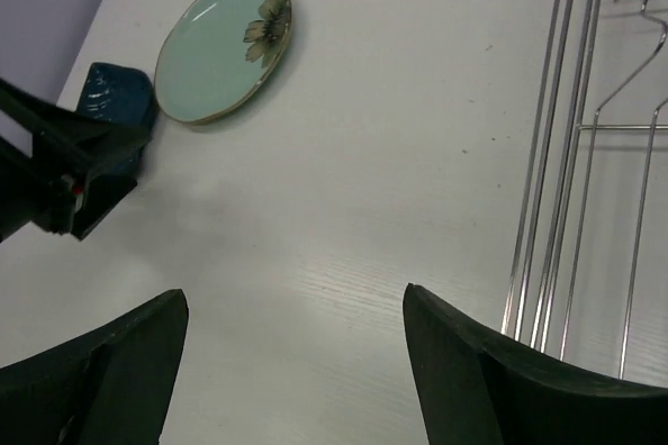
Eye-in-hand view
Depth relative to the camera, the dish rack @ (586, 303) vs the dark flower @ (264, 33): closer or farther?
closer
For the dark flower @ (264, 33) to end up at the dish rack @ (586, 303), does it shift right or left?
right
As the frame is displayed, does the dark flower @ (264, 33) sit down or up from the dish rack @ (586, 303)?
up
